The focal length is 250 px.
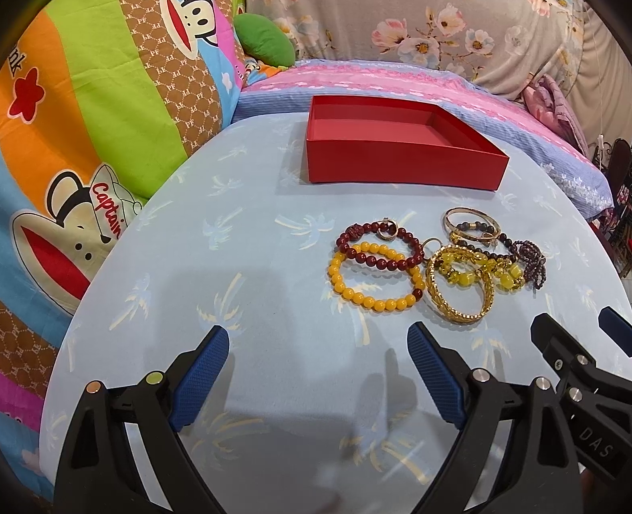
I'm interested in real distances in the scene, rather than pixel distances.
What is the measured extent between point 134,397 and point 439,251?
0.19 m

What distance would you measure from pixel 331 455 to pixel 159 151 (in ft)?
1.29

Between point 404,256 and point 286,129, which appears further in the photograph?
point 286,129

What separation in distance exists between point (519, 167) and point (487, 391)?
436 mm

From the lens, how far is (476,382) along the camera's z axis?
2.47 inches

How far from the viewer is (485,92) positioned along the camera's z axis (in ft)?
2.71

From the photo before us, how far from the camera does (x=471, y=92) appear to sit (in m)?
0.74

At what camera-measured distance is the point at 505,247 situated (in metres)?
0.18

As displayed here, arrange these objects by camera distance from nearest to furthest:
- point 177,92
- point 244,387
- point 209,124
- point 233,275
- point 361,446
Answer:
point 361,446 < point 244,387 < point 233,275 < point 177,92 < point 209,124

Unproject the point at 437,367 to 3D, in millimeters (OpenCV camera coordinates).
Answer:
(47, 42, 80)

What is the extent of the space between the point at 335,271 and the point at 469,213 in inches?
6.33

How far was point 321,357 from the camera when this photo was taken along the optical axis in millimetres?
134

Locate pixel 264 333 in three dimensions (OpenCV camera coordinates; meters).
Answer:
(-0.032, 0.047, 0.145)

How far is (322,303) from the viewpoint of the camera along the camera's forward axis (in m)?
0.16

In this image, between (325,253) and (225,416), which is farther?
(325,253)

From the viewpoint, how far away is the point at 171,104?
0.28 metres

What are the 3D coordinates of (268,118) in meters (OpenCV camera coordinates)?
(-0.096, -0.278, 0.435)

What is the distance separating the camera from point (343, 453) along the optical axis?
0.315 feet

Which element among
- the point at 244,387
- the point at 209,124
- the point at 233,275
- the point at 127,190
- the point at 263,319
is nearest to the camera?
the point at 244,387

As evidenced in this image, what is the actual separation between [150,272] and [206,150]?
0.25 meters

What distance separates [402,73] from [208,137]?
2.927 ft

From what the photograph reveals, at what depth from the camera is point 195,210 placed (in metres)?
0.23

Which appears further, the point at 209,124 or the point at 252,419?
the point at 209,124
